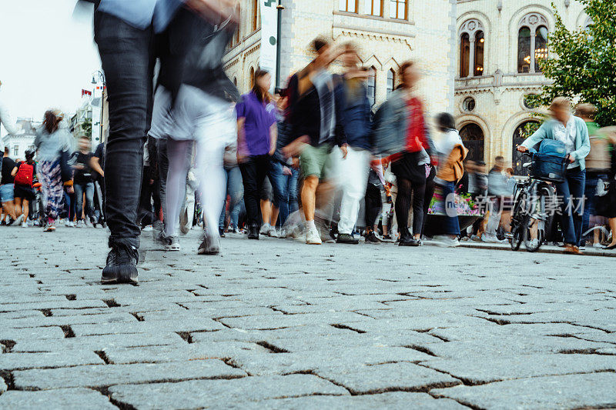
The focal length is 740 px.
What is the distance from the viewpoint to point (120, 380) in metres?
1.81

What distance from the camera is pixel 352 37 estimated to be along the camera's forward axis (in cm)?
3036

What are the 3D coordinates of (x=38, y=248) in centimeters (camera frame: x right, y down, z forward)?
(-248, 40, 684)

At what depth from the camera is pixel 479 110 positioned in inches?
1586

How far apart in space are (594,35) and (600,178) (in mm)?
19289

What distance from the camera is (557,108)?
9.16 m

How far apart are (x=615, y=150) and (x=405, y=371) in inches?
398

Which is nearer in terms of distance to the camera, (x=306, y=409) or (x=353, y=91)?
(x=306, y=409)

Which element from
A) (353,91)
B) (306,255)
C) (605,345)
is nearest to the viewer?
(605,345)

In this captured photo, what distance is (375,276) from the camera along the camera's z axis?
449 cm

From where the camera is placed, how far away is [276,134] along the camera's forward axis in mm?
9641

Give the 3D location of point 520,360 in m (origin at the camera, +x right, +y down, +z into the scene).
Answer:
(0.61, 0.44, 2.12)

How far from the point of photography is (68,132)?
40.9 ft

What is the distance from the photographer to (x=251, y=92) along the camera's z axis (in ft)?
32.2

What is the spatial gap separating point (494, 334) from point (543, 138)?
7.20 m

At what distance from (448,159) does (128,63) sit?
724 centimetres

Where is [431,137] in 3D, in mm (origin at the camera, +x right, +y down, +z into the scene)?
(1658, -909, 9945)

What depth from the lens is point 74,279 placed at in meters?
3.97

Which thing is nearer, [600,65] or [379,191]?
[379,191]

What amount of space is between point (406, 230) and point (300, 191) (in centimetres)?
177

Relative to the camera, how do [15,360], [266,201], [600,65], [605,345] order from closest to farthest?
[15,360] → [605,345] → [266,201] → [600,65]

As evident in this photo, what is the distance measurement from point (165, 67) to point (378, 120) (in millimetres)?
4318

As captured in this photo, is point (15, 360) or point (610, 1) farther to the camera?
point (610, 1)
